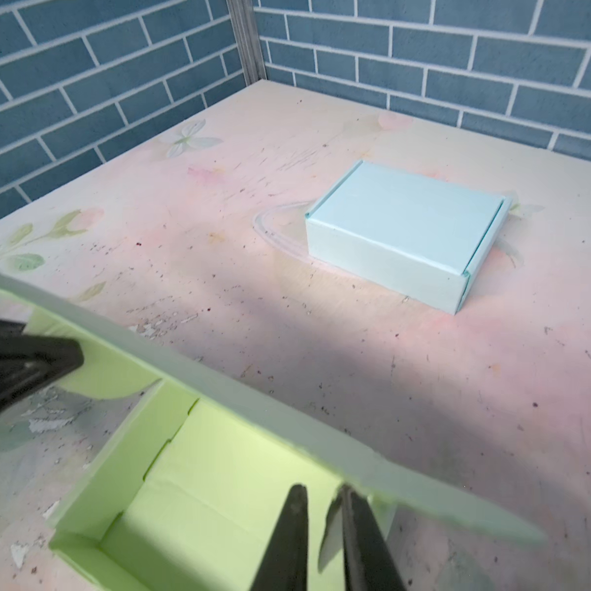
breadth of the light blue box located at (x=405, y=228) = 153 mm
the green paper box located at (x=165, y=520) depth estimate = 207 mm
